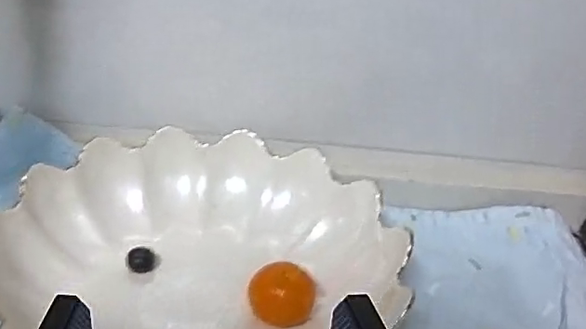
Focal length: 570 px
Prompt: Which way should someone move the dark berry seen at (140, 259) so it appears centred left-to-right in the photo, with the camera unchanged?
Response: Right.

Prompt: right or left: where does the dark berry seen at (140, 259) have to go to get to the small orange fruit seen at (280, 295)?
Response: Right.

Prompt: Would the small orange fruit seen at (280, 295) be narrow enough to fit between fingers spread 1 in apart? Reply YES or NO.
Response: NO.

